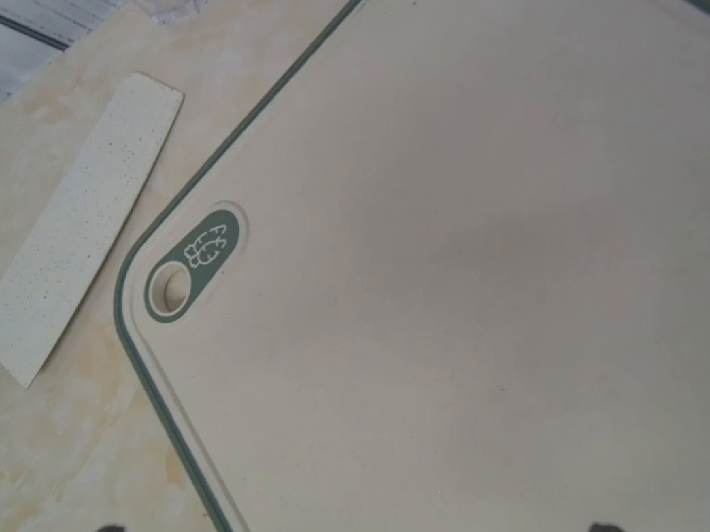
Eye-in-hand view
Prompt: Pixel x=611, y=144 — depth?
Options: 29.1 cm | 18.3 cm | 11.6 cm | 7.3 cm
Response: 18.3 cm

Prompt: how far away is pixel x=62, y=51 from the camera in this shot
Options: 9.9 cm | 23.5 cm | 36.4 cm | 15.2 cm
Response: 36.4 cm

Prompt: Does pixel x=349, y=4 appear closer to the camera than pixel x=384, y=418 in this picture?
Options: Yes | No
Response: No

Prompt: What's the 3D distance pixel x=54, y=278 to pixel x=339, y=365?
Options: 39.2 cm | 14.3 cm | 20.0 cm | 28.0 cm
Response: 20.0 cm

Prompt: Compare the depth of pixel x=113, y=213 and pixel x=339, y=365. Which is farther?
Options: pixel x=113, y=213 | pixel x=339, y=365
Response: pixel x=113, y=213

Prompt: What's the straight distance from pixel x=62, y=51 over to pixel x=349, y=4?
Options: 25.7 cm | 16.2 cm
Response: 25.7 cm

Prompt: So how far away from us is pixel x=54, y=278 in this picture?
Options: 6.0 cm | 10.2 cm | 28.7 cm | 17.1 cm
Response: 28.7 cm

